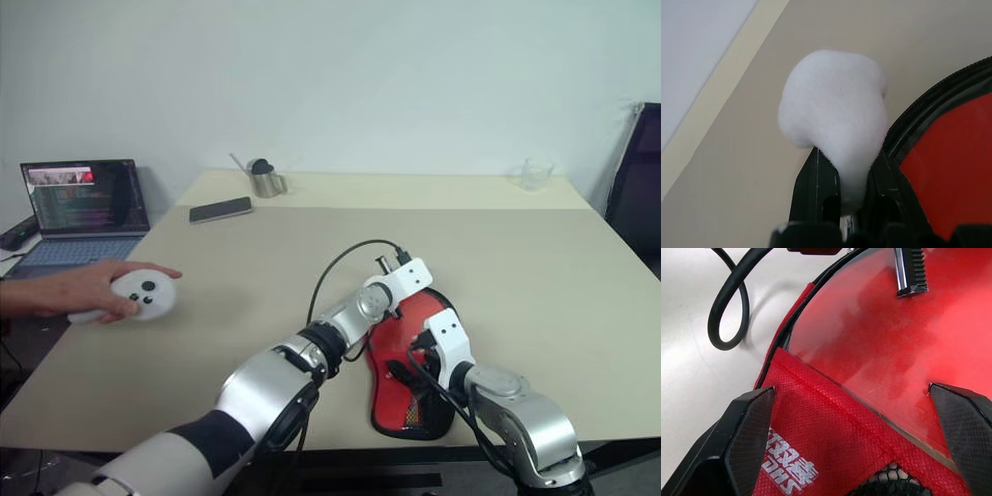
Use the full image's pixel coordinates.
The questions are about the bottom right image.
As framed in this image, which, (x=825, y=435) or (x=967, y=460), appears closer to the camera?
(x=967, y=460)

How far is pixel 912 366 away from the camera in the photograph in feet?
0.37

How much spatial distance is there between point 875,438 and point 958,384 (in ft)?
0.15

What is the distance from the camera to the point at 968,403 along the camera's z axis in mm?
74

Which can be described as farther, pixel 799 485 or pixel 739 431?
pixel 799 485

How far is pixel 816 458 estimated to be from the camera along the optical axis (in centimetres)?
9.8

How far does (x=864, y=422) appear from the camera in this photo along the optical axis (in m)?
0.10

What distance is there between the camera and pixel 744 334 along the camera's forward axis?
0.540ft

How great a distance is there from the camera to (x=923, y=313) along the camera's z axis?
12.3 cm

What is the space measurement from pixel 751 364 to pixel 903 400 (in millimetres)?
96

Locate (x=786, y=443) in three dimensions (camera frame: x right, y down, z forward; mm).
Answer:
(-18, 31, 103)

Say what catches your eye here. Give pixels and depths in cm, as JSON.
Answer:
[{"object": "small white logo", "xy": [791, 465], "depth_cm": 9.8}, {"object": "paddle", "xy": [895, 343], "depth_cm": 11.9}]

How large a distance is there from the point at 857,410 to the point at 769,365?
0.182 feet

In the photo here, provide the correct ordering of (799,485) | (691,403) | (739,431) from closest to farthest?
1. (739,431)
2. (799,485)
3. (691,403)

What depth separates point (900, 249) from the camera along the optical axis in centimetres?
12.2

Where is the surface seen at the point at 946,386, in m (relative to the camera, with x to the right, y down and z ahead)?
(0.045, 0.005, 0.088)

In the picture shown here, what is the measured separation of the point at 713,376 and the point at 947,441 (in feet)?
0.45

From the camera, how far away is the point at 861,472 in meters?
0.09
